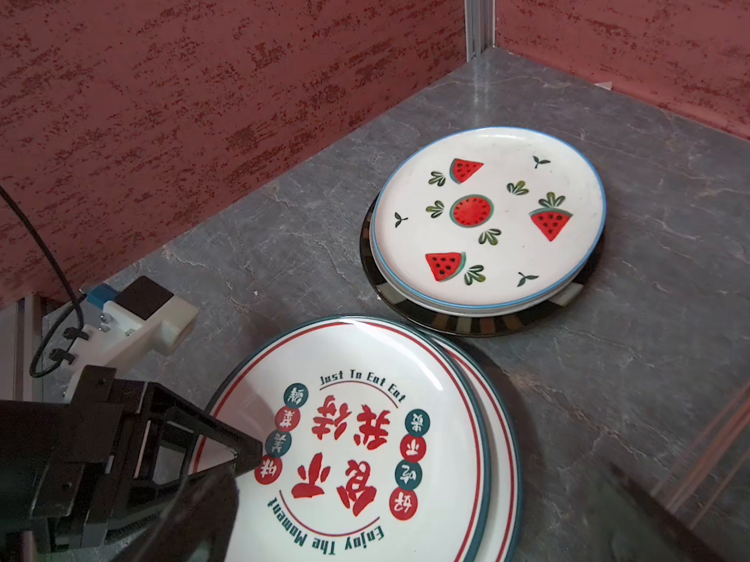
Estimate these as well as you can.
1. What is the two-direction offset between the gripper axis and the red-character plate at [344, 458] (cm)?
4.5 cm left, then 12.7 cm down.
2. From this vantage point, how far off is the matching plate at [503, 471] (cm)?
About 22.3 cm.
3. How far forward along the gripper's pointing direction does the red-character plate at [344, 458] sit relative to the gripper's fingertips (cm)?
About 11.3 cm.
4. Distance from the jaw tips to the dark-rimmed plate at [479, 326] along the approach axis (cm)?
About 18.0 cm.
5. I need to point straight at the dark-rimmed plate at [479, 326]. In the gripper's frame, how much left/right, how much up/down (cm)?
5.5 cm right, then 6.8 cm down.
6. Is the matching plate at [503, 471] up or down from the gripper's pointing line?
Down.
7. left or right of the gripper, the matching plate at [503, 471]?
Right.
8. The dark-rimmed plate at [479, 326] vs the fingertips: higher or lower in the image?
Higher.
